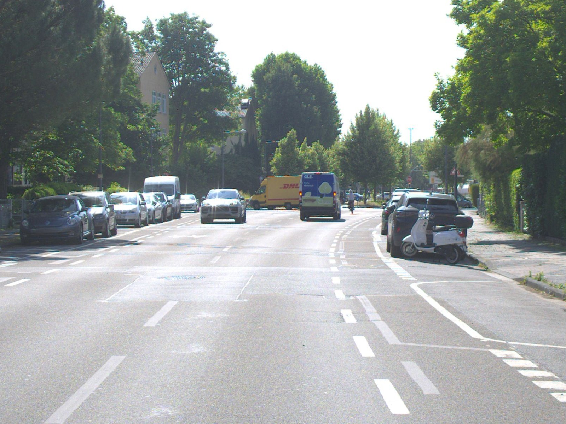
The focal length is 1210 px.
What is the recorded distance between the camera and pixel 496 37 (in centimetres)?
3535

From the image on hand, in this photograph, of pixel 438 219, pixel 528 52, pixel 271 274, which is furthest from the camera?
pixel 528 52

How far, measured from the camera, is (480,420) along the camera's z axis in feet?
26.3

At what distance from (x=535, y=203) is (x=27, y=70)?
1692 centimetres

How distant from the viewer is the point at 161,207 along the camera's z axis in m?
58.8

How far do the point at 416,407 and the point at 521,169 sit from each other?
3945cm

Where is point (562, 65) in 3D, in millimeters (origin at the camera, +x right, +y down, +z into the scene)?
(8501, -4445, 36818)

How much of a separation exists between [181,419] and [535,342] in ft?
17.8

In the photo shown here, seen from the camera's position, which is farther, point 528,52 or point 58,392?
point 528,52

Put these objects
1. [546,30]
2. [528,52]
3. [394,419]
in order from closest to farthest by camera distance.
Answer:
[394,419] → [528,52] → [546,30]

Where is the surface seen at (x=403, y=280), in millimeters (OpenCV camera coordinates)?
(2084, 1170, 20887)

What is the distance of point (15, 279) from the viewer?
19805 mm

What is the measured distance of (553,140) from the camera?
38.9 m

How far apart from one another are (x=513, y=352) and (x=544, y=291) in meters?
9.32

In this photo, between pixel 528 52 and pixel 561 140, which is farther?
pixel 561 140

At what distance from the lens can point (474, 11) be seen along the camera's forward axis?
3866 centimetres

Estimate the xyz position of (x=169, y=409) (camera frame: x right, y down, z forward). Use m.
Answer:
(-0.76, 1.32, 8.12)

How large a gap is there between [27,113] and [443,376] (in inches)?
1235

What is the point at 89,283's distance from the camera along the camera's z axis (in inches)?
762

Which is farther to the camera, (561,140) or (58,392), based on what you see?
(561,140)

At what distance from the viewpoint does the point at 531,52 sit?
3454cm

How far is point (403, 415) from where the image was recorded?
7.99 metres

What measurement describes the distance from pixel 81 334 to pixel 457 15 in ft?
93.9
